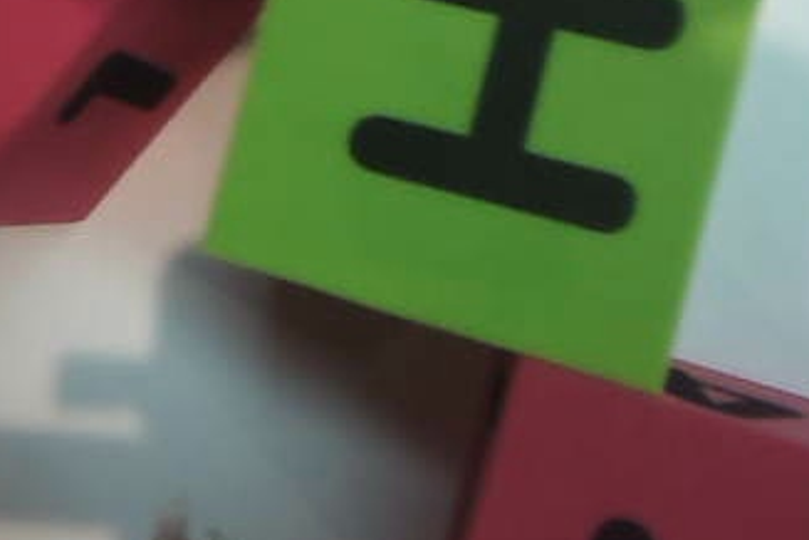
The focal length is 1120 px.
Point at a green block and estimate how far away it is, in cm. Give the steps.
Location: (493, 85)
Opposite edges: (259, 42), (716, 160)
Size in the image = sqrt((716 - 259)^2 + (160 - 42)^2) = 472 px
Real size ≈ 5.0 cm
Distance from the camera = focal length * real size / size in the image = 1120 * 5.0 / 472 = 11.9 cm
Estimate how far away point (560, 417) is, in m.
0.118
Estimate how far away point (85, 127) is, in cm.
14.8
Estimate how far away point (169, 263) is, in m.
0.176
